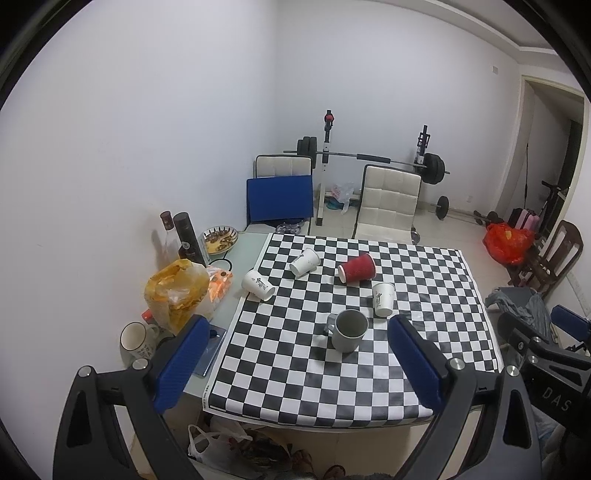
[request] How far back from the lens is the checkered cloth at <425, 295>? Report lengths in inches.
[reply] 27.4 inches.
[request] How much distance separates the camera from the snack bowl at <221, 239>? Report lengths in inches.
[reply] 35.8 inches.
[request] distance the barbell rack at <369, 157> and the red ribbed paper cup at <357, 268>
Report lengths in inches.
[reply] 67.1 inches.
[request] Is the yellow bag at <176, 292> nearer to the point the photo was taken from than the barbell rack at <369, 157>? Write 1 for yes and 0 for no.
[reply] 1
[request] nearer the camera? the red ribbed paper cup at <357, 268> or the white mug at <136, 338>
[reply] The white mug.
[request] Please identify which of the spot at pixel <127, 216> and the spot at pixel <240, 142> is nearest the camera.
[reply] The spot at pixel <127, 216>.
